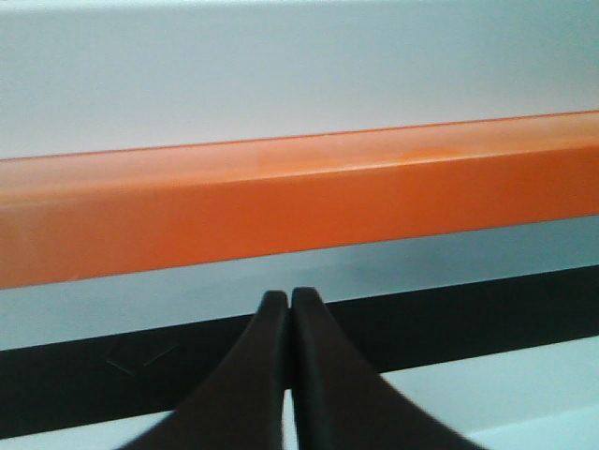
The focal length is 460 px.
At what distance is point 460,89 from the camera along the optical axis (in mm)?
143

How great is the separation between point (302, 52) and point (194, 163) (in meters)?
0.043

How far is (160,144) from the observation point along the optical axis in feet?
0.449

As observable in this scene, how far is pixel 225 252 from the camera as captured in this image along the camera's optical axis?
0.394 feet

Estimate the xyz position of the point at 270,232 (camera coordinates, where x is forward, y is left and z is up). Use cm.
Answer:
(12.1, 0.5, -0.7)

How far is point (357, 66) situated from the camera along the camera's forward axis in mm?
134

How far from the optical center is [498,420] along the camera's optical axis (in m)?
0.174

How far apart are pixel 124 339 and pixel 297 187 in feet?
0.347

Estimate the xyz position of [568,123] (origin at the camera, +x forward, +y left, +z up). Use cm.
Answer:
(14.5, -8.7, 2.5)

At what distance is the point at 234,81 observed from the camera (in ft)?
0.428

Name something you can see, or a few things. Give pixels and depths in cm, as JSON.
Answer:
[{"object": "orange bar", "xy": [300, 202], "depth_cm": 12.0}]

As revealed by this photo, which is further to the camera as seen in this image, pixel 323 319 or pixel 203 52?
pixel 203 52

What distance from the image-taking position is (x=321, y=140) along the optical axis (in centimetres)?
13.4

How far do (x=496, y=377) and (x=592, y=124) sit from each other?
0.350 ft

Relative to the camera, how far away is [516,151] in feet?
0.421

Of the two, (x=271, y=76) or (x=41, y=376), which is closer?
(x=271, y=76)

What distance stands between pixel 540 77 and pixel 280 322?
11.4cm

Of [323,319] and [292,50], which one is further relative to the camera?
[292,50]
